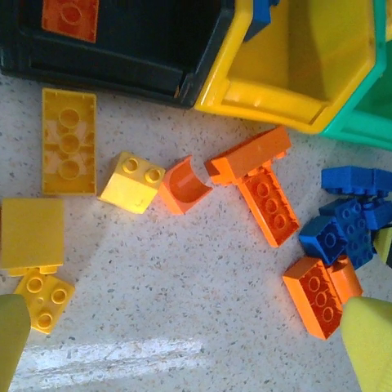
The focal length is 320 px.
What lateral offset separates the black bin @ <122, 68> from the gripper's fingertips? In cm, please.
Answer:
left by 3.8 centimetres
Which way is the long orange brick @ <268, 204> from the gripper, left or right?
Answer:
right
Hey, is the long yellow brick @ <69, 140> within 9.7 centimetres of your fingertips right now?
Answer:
nope
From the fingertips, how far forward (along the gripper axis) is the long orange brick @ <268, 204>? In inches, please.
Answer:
6.8 inches
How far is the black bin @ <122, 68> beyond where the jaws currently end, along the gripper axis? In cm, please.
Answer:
13.8 centimetres
